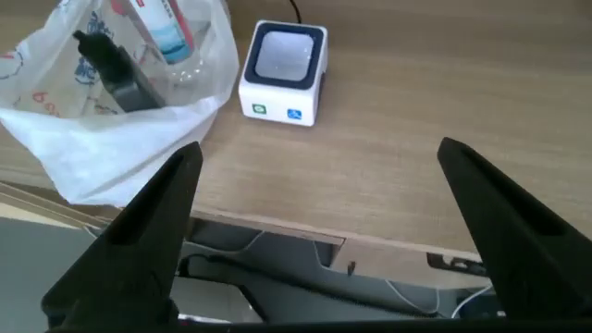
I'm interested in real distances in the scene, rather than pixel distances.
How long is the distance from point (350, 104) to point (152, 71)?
0.968 feet

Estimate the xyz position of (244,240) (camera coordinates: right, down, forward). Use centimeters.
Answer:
(-18.0, 26.7, 105.1)

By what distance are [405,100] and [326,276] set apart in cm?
74.0

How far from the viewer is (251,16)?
489mm

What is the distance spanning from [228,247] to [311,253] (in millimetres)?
287

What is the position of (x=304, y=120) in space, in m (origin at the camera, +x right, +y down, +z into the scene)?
(0.011, -0.054, 0.389)

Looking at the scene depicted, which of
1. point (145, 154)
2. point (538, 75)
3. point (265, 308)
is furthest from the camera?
point (265, 308)

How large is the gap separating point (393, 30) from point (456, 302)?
2.903ft

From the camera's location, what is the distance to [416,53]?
0.446 m

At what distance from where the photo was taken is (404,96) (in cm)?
41.6

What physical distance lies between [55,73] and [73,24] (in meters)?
0.071

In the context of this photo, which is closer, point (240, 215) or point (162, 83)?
point (240, 215)

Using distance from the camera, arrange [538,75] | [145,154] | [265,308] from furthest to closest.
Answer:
[265,308] → [538,75] → [145,154]

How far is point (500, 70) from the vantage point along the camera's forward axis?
0.429 meters

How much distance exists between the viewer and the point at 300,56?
0.372 m

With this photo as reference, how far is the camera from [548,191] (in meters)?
0.359

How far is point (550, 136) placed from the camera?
0.386 m

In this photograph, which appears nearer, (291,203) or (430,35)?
(291,203)

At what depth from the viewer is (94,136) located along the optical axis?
1.026ft

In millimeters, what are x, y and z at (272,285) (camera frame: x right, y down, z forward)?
(-78, 400, 986)

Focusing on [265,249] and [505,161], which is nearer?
[505,161]

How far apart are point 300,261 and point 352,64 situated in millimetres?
745

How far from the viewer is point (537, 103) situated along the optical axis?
406mm
